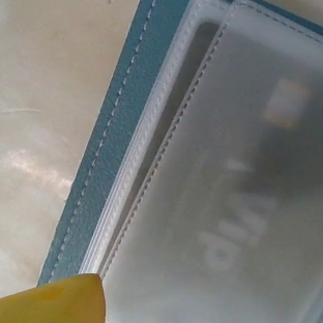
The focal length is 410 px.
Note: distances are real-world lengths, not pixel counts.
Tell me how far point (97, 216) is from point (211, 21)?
0.062 m

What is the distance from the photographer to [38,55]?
0.115 metres

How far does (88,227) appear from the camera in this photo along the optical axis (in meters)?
0.122

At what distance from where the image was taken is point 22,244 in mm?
130

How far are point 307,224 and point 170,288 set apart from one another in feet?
0.146

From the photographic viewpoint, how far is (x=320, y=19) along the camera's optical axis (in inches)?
3.85

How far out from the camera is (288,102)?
0.097 metres

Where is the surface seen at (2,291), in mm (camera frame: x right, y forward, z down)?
(-48, 135, 40)

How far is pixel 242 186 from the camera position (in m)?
0.105

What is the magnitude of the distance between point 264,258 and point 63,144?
2.52 inches

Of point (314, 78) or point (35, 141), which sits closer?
point (314, 78)

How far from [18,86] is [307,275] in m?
0.095

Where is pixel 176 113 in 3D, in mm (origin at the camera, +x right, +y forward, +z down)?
(4, 106, -12)

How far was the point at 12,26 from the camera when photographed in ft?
0.377

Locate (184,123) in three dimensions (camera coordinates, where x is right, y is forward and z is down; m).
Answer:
(0.006, 0.105, -0.010)

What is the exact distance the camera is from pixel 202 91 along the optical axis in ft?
0.336

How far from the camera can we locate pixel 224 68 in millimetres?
99

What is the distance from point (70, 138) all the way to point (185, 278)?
0.168 ft

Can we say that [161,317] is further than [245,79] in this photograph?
Yes

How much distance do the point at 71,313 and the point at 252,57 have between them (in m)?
0.068
